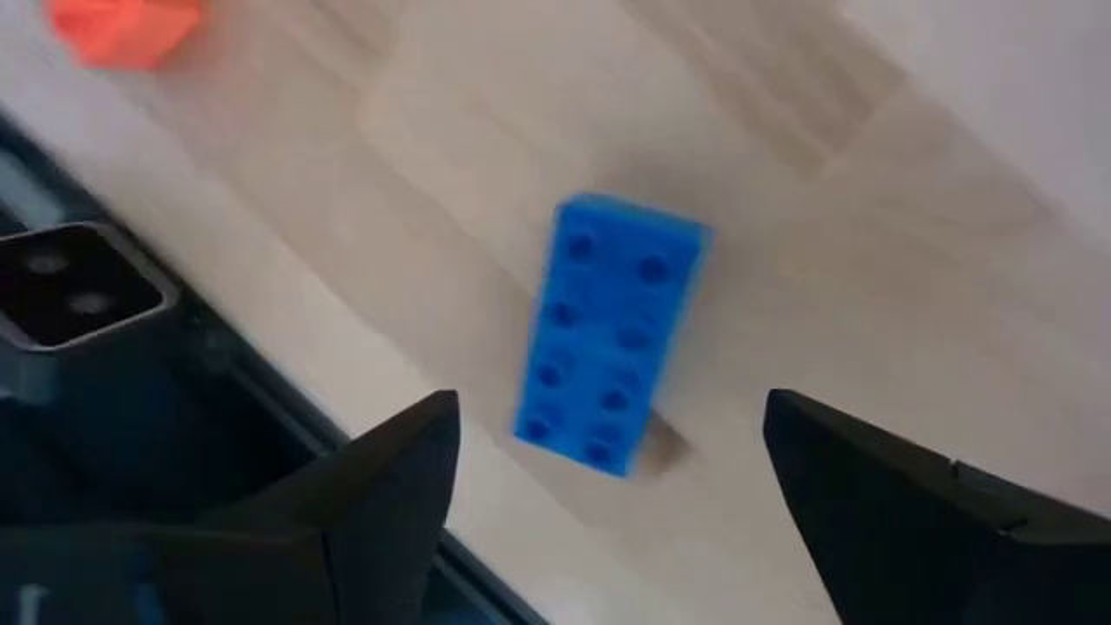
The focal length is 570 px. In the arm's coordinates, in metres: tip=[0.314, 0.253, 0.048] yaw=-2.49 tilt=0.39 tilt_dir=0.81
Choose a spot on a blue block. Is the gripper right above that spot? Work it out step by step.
Blue block: at (606, 334)
Spot straight below the gripper: (638, 364)
Gap right in the image ~ -0.008 m
Gap up in the image ~ 0.006 m
Image right, in the arm's axes = (cos(yaw), sin(yaw)) = (cos(-2.49), sin(-2.49)) = (-0.795, -0.606)
Image up, in the arm's axes = (-sin(yaw), cos(yaw)) = (0.606, -0.795)
Move = gap right * image right + gap up * image up = -0.008 * (-0.795, -0.606) + 0.006 * (0.606, -0.795) = (0.010, 0.000) m
Target = tip + move = (0.314, 0.253) + (0.010, 0.000) = (0.324, 0.253) m
Distance to move = sqrt(0.010**2 + 0.000**2) = 0.010 m
Lined up (within 0.02 m)? 0.010 < 0.02, so yes
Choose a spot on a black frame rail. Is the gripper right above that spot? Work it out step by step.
Black frame rail: at (233, 358)
Spot straight below the gripper: (638, 364)
Gap right in the image ~ -0.154 m
Gap up in the image ~ -0.037 m
Image right, in the arm's axes = (cos(yaw), sin(yaw)) = (cos(-2.49), sin(-2.49)) = (-0.795, -0.606)
Image up, in the arm's axes = (-sin(yaw), cos(yaw)) = (0.606, -0.795)
Move = gap right * image right + gap up * image up = -0.154 * (-0.795, -0.606) + (-0.037) * (0.606, -0.795) = (0.100, 0.123) m
Target = tip + move = (0.314, 0.253) + (0.100, 0.123) = (0.414, 0.376) m
Distance to move = sqrt(0.100**2 + 0.123**2) = 0.159 m
Lined up (within 0.02 m)? 0.159 >= 0.02, so no
